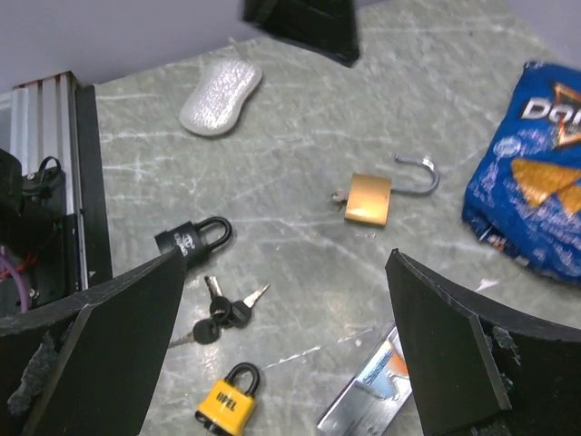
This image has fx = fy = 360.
Depth-wise, the point at 547,292 or the point at 118,217: which comes first? Use a full sentence.
Answer:
Of the point at 547,292 and the point at 118,217, the camera is closer to the point at 547,292.
Tell me the distance from the viewpoint to the point at 64,408. Use a full sentence.
Answer:
Relative to the camera, the point at 64,408 sits at a depth of 7.5 cm.
What's the camera-distance offset of the point at 228,44 beyond the point at 185,173? Use a full sentence.
Answer:
The front-to-back separation from the point at 185,173 back to the point at 228,44 is 13.4 cm.
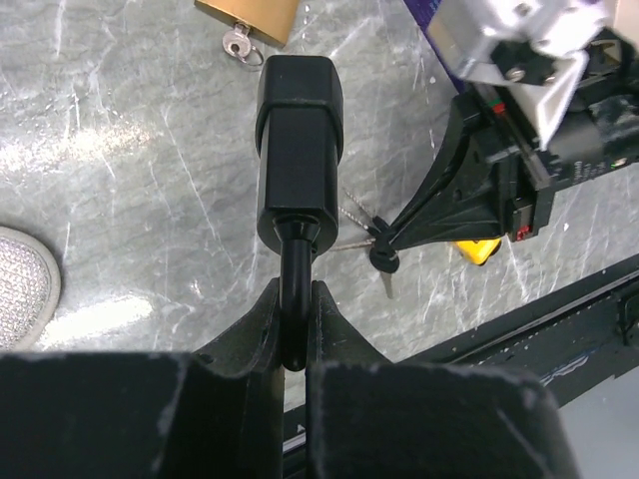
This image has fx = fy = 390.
Depth-wise, the point at 33,28 or the point at 455,58: which comes first? Use a full sentence.
Answer:
Of the point at 33,28 and the point at 455,58, the camera is closer to the point at 455,58.
Tell me the distance from the viewpoint to the point at 15,160. Use a full sentence.
Answer:
Relative to the camera, the point at 15,160 sits at a depth of 24.3 cm.
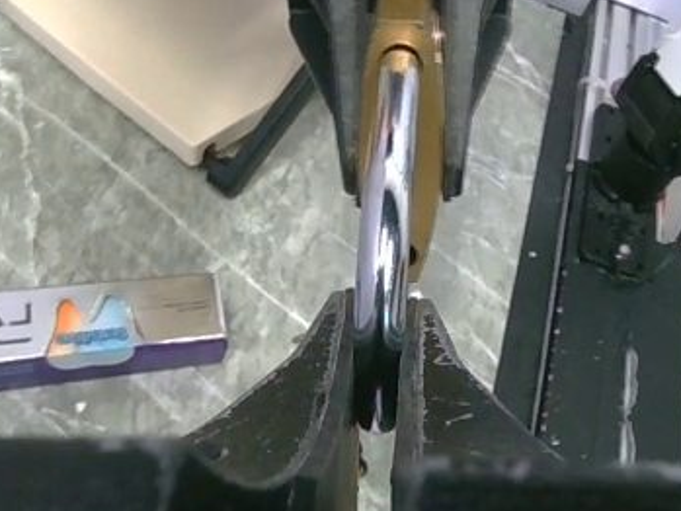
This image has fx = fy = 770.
Depth-wise, the point at 469,67 or the point at 184,254: which comes first? Use a full sentence.
Answer:
Of the point at 469,67 and the point at 184,254, the camera is closer to the point at 469,67.
Tell me the distance from the viewpoint to the point at 24,422. Use a full sentence.
Answer:
Relative to the camera, the point at 24,422 sits at a depth of 48.0 cm.
